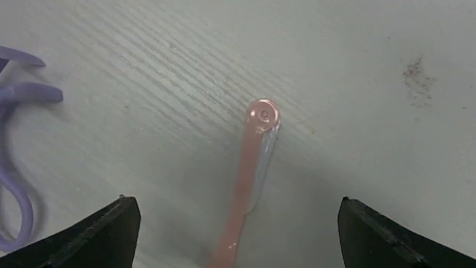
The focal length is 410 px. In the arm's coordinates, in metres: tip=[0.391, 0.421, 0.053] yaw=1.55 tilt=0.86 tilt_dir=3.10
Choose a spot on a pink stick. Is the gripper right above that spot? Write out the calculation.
Pink stick: at (242, 204)
Spot straight below the gripper: (235, 195)
Gap right in the image ≈ 0.003 m
Gap up in the image ≈ -0.004 m
Image right, in the arm's axes = (cos(yaw), sin(yaw)) = (cos(1.55), sin(1.55)) = (0.021, 1.000)
Image up, in the arm's axes = (-sin(yaw), cos(yaw)) = (-1.000, 0.021)
Move = gap right * image right + gap up * image up = 0.003 * (0.021, 1.000) + (-0.004) * (-1.000, 0.021) = (0.004, 0.003) m
New position = tip + move = (0.391, 0.421) + (0.004, 0.003) = (0.395, 0.424) m
Length of the move = sqrt(0.004^2 + 0.003^2) = 0.005 m
Lined up (within 0.02 m)? 0.005 < 0.02, so yes
